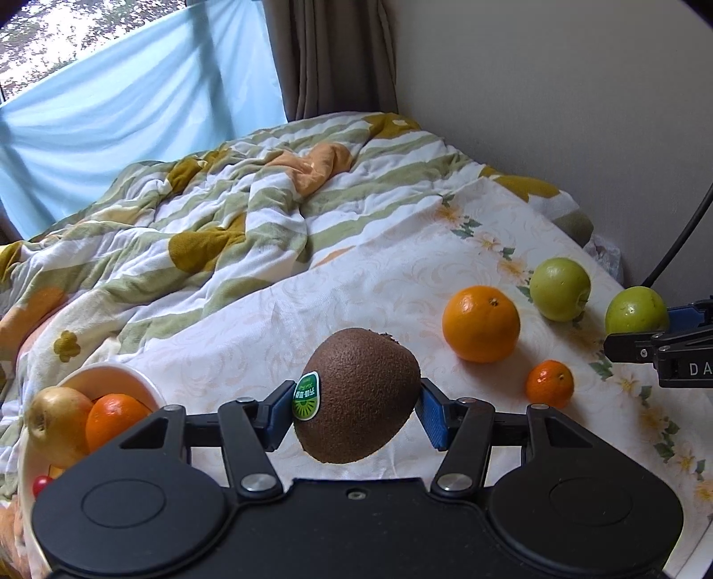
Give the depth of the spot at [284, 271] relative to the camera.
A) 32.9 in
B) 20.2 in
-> B) 20.2 in
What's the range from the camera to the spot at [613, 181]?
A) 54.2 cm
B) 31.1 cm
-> A) 54.2 cm
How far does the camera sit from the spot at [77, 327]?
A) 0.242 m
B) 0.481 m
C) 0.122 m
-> B) 0.481 m
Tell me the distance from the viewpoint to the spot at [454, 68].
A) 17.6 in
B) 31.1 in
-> B) 31.1 in
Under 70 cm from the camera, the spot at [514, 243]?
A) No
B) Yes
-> B) Yes
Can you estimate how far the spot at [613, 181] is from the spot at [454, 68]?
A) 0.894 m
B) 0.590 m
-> B) 0.590 m
